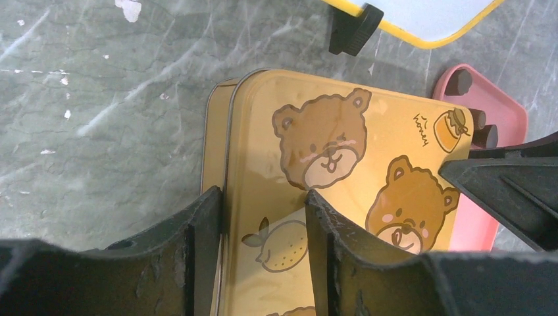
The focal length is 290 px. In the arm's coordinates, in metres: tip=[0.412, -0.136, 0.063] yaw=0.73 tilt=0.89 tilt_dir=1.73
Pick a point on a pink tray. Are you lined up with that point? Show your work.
Pink tray: at (475, 227)
Where the gripper would land if lowered vertically: (266, 193)
Offset right in the image: about 0.350 m
Offset up in the image: about -0.112 m
Image right, in the arm's axes = (cos(yaw), sin(yaw)) = (cos(0.73), sin(0.73)) = (0.745, 0.667)
Image up, in the arm's axes = (-sin(yaw), cos(yaw)) = (-0.667, 0.745)
Move = offset right * image right + offset up * image up = 0.350 * (0.745, 0.667) + (-0.112) * (-0.667, 0.745) = (0.335, 0.150) m
Goal = tip + move = (0.412, -0.136) + (0.335, 0.150) = (0.747, 0.014) m
Distance to move = sqrt(0.335^2 + 0.150^2) = 0.367 m
Lined up (within 0.02 m)? 0.367 >= 0.02, so no
